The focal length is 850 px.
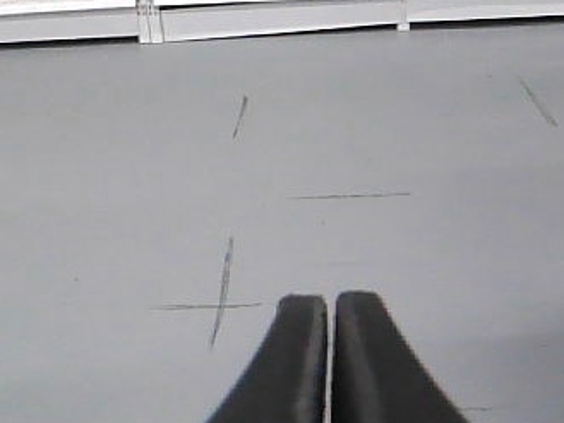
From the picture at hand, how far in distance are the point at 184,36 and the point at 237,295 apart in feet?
4.895

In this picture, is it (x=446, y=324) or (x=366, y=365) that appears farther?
(x=446, y=324)

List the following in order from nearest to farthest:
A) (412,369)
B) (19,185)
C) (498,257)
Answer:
(412,369) < (498,257) < (19,185)

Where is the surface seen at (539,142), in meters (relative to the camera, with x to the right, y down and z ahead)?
(0.669, -0.178, 2.183)

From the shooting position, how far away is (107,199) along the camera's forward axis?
6.733ft

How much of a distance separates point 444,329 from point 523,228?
1.330 feet

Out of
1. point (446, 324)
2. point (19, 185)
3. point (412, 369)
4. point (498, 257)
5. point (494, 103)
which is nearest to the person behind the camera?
point (412, 369)

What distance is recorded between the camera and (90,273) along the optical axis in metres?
1.796

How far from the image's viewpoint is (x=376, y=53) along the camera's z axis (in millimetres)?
2770

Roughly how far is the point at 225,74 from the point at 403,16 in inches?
26.33

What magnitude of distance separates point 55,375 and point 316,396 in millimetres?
1519

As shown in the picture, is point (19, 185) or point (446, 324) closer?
point (446, 324)

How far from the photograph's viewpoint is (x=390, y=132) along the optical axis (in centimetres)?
228.6

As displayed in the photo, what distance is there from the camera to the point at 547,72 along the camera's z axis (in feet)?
8.422

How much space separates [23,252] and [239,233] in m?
0.462

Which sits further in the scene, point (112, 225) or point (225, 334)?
point (112, 225)

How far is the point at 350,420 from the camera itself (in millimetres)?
84

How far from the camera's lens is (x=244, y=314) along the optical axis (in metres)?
1.642

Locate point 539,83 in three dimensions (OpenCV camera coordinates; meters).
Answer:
(0.770, -0.385, 2.502)

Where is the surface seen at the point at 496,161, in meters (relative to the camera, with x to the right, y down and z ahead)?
(0.539, -0.125, 2.119)

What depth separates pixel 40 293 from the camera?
1.742 m

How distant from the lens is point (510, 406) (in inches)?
54.85

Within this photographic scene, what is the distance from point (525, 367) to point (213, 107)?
1.325m
